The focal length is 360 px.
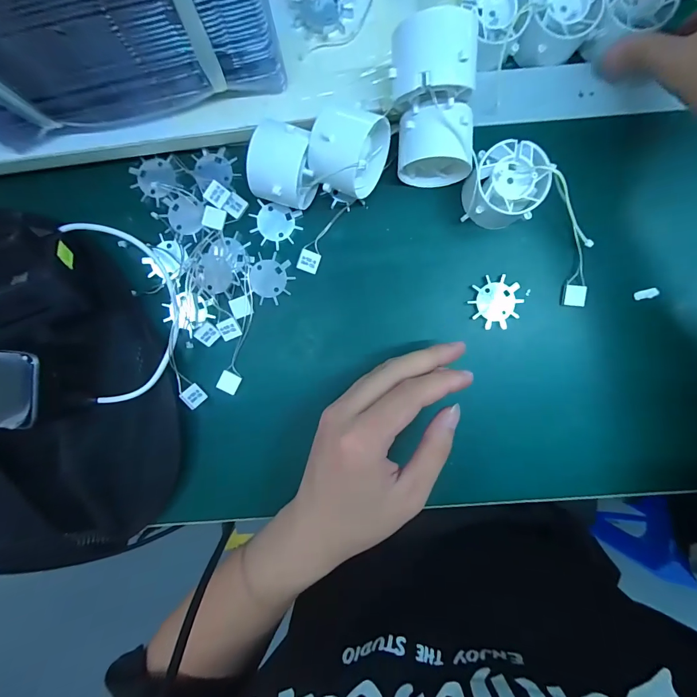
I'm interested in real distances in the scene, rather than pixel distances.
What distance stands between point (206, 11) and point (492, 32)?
189 mm

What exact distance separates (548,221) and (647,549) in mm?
700

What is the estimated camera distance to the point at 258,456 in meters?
0.308

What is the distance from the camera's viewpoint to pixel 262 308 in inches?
11.11

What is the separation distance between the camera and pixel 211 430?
29.2 centimetres

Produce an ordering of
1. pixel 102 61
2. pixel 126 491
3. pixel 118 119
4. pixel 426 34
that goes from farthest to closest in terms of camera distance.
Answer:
pixel 126 491 → pixel 118 119 → pixel 102 61 → pixel 426 34

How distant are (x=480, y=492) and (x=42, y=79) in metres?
0.402

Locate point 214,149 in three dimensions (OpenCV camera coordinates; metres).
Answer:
(-0.103, -0.153, 0.276)

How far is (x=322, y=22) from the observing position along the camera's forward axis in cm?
24.9

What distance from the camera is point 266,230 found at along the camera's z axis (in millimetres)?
278

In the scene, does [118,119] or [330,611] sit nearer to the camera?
[118,119]

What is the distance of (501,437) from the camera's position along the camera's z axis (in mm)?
291

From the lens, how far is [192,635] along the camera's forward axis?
0.840 feet

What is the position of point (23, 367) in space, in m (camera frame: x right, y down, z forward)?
(-0.213, 0.013, 0.236)

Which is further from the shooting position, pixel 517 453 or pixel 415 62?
pixel 517 453

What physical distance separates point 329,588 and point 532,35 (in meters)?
0.496

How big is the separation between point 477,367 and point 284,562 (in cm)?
20.1

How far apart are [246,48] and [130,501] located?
0.324 metres

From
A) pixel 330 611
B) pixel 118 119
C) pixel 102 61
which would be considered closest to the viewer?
pixel 102 61

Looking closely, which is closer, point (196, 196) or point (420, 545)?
point (196, 196)

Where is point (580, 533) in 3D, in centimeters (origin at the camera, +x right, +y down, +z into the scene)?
(23.4, 18.7, 36.3)

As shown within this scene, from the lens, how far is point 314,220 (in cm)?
28.0

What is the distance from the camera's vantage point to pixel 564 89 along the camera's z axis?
0.895 ft
